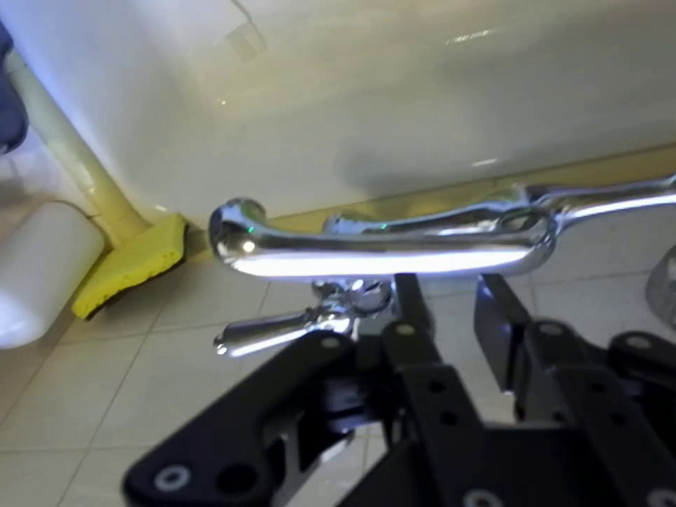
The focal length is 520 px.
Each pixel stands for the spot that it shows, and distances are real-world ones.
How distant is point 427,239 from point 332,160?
25.6cm

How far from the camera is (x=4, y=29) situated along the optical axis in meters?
0.39

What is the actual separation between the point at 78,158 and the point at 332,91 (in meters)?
0.26

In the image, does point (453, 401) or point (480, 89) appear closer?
point (453, 401)

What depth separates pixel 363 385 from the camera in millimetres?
119

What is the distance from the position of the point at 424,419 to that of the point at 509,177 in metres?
0.38

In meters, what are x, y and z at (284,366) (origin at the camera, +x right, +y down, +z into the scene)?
(-0.011, 0.024, 0.111)

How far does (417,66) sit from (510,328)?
1.474 feet

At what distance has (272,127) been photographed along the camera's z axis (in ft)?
1.87

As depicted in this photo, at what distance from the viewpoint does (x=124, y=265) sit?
1.576 ft

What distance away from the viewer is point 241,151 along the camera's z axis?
0.56 metres

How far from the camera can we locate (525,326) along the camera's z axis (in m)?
0.13

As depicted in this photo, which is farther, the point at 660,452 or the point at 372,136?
the point at 372,136

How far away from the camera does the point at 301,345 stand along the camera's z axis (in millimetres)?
119

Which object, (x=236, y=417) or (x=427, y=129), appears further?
(x=427, y=129)

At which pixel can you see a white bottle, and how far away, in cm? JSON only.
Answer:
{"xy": [32, 274], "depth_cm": 44.7}

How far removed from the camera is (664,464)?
7.4 cm

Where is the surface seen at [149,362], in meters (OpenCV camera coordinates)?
(-0.157, 0.091, 0.435)
